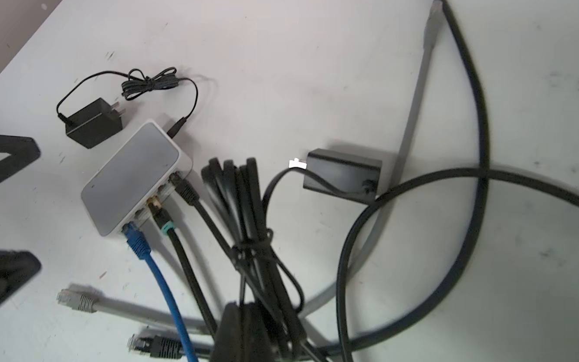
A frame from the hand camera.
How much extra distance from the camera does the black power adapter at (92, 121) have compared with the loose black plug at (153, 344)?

65 millimetres behind.

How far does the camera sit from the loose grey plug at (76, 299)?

Somewhere near 247 millimetres.

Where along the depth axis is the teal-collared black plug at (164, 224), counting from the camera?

Around 245 millimetres.

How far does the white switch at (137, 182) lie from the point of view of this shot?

Its depth is about 257 millimetres.

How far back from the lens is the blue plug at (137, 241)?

About 243 millimetres from the camera.

